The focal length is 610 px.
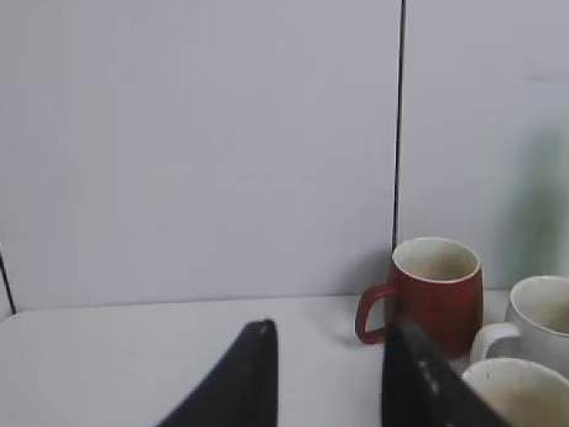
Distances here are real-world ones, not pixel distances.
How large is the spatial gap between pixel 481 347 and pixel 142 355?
12.02 inches

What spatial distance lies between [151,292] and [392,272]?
0.260 metres

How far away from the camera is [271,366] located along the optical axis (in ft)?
0.335

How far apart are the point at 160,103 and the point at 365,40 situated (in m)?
0.197

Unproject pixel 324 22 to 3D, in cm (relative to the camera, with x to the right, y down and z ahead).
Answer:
(3.6, -16.9, 53.8)

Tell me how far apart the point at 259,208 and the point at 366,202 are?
109 millimetres

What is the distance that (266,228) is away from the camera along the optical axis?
621mm

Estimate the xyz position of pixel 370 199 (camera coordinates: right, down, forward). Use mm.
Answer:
(87, -14, 610)

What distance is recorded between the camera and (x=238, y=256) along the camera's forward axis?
635mm

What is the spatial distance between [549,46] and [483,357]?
28.9 cm

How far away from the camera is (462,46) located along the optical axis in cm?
54.6

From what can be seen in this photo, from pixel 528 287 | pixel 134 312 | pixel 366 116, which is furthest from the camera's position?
pixel 134 312

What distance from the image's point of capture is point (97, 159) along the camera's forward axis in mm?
589

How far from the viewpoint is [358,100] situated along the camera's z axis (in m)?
0.567

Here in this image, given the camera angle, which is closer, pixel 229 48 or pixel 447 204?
pixel 229 48

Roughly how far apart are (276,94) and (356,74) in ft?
0.251

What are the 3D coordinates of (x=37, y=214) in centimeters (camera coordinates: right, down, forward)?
(-24.0, 0.1, 61.1)

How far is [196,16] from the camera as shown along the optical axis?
0.535 metres

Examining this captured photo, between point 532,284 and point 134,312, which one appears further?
point 134,312

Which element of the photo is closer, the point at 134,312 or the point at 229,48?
the point at 229,48

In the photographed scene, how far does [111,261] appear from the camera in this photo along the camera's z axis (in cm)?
63.4

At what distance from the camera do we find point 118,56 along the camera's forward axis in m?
0.549

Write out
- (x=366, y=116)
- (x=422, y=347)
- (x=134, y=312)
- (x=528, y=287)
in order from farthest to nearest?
(x=134, y=312)
(x=366, y=116)
(x=528, y=287)
(x=422, y=347)
